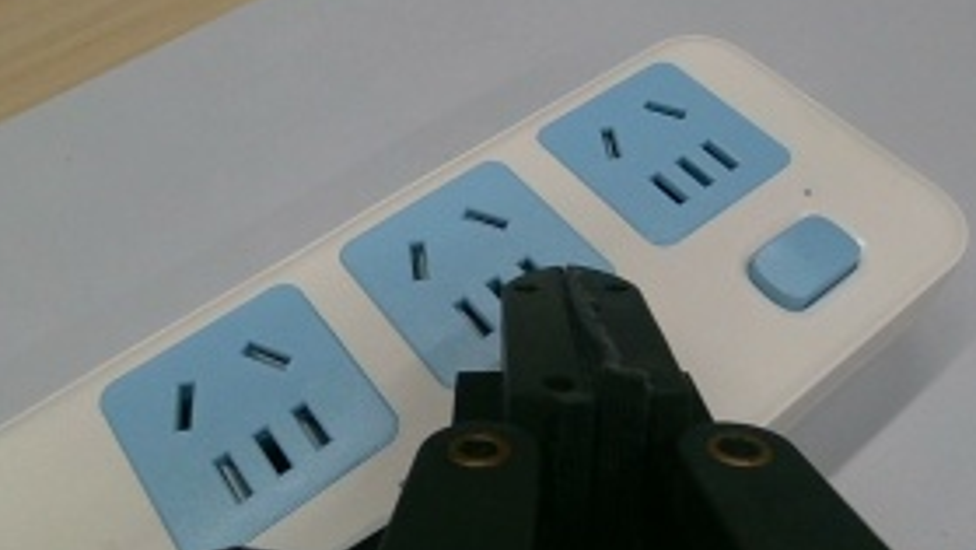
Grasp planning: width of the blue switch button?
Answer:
About 12 mm
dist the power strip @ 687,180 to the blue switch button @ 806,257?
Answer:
About 25 mm
